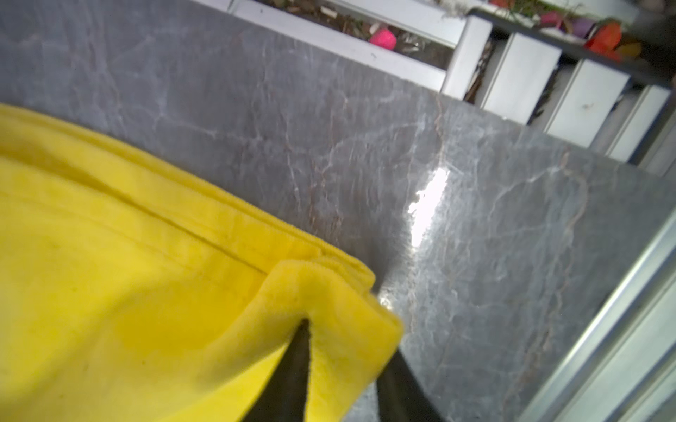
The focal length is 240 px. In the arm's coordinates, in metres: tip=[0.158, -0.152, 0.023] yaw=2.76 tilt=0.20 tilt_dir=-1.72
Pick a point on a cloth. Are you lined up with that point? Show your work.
Cloth: at (160, 287)
Spot straight below the gripper: (339, 341)
Offset right in the image ≈ -0.079 m
Offset up in the image ≈ 0.015 m
Image right, in the arm's axes = (cos(yaw), sin(yaw)) = (cos(2.76), sin(2.76)) = (-0.928, 0.372)
Image up, in the arm's axes = (-sin(yaw), cos(yaw)) = (-0.372, -0.928)
Move = offset right * image right + offset up * image up = -0.079 * (-0.928, 0.372) + 0.015 * (-0.372, -0.928) = (0.068, -0.043) m
Target = tip + move = (0.158, -0.152) + (0.068, -0.043) = (0.226, -0.195) m
Length of the move = sqrt(0.068^2 + (-0.043)^2) = 0.080 m
Lined up (within 0.02 m)? 0.080 >= 0.02, so no
